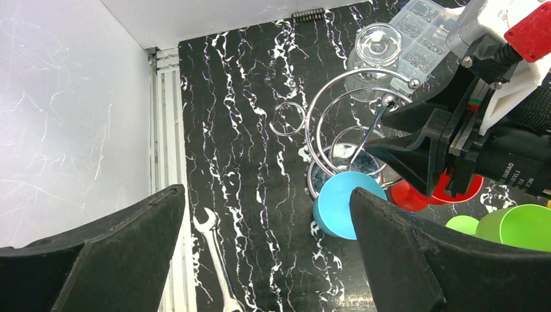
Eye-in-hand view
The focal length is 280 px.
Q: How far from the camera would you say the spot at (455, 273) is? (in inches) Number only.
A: 2.6
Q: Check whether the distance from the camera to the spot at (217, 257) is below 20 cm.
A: No
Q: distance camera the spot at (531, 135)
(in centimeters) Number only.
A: 18.9
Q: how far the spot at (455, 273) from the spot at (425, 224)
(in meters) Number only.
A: 0.028
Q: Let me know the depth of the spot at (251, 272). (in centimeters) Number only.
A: 53.6
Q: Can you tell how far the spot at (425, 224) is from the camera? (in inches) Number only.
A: 3.6
